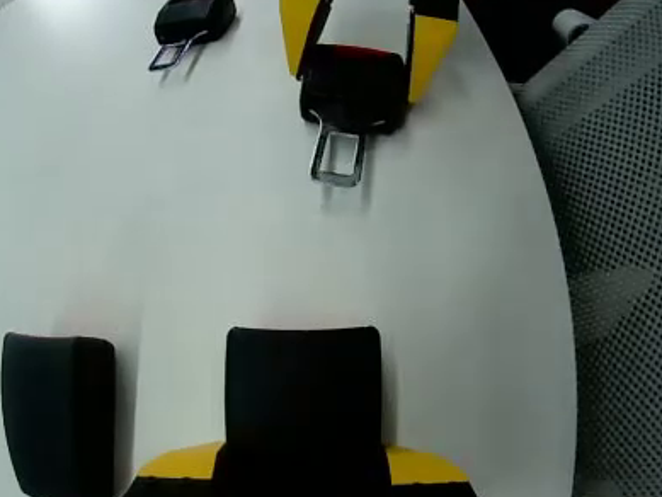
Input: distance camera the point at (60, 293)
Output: Approximately 0.142 m.
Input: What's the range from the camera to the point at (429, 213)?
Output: Approximately 0.160 m.
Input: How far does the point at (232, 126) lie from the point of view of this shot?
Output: Approximately 0.178 m.
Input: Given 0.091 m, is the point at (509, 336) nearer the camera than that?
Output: No.
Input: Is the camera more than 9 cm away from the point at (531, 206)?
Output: Yes.
